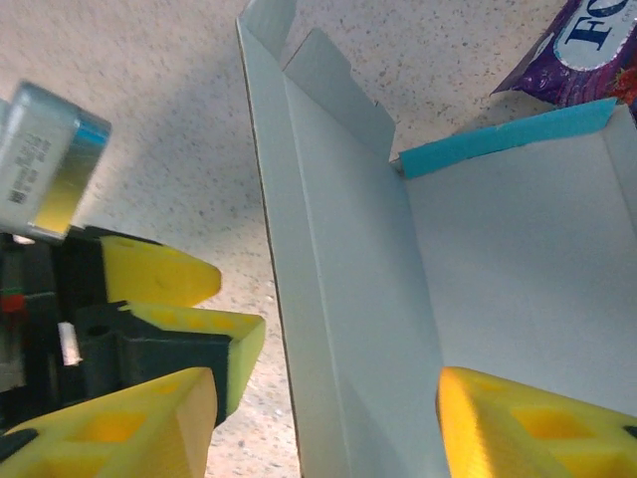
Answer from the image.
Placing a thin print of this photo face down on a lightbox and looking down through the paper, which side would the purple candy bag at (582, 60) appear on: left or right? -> left
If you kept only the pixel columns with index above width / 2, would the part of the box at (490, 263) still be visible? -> yes
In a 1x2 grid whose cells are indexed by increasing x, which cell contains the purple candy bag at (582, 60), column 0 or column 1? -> column 1
